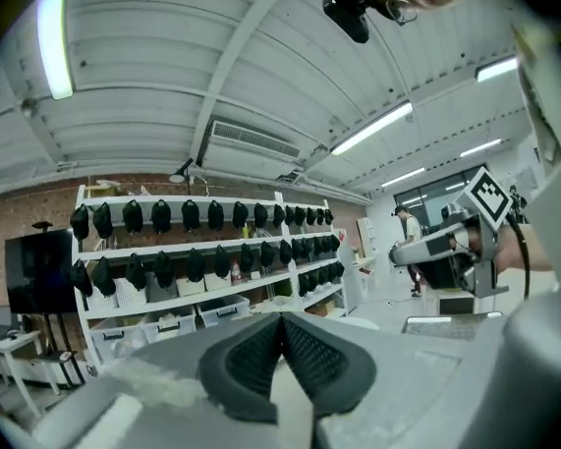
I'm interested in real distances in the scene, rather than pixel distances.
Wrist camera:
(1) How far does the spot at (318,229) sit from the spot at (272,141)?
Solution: Around 6ft.
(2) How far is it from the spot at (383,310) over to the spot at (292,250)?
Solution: 6ft
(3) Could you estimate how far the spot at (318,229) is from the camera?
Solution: 9ft, roughly.
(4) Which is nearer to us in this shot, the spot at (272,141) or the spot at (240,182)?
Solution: The spot at (272,141).
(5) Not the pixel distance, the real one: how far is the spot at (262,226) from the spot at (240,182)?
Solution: They're about 4ft apart.
